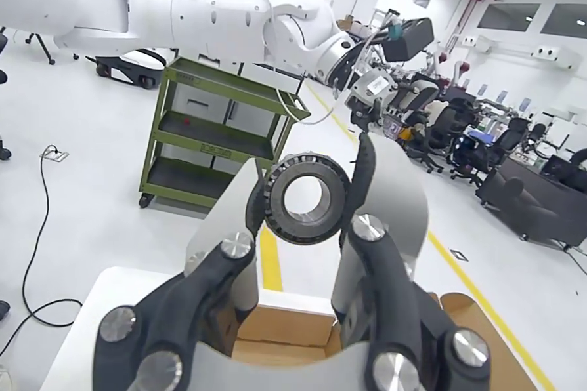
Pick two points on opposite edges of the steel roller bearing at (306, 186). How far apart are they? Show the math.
Real span ≈ 3.6 cm
Opposite edges: (296, 243), (313, 153)
Apparent span = √((313 − 296)² + (243 − 153)²) = 92 px
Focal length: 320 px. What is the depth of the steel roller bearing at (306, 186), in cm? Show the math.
Depth = focal length × real span ÷ apparent span = 320 × 3.6 ÷ 92 = 12.5 cm
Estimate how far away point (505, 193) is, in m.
3.098
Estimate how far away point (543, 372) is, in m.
1.551
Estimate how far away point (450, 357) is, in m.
0.064
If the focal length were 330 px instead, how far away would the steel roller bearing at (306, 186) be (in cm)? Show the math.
Depth = focal length × real span ÷ apparent span = 330 × 3.6 ÷ 92 = 12.9 cm
